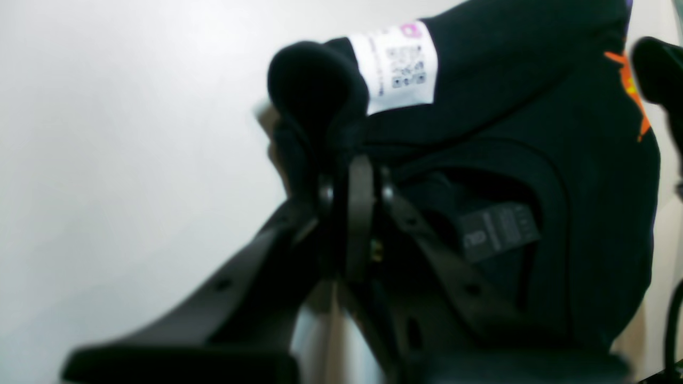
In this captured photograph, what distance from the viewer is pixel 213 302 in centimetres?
5.8
